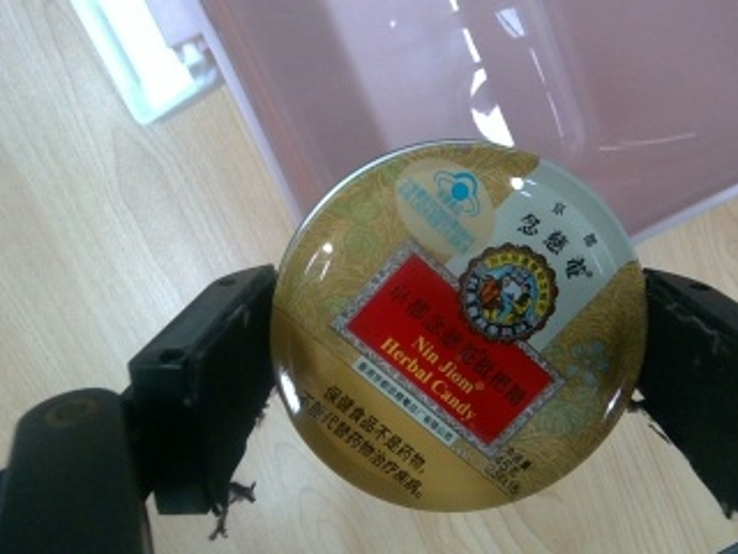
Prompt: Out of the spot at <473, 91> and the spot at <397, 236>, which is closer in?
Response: The closer one is the spot at <397, 236>.

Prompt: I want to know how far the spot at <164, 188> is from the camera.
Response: Close to 24.4 centimeters.

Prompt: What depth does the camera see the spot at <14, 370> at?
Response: The spot at <14, 370> sits about 25.1 centimeters away.

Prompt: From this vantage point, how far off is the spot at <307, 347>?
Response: It's roughly 8.6 centimeters from the lens.

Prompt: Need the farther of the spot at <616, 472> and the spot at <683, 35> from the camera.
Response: I think the spot at <616, 472>.

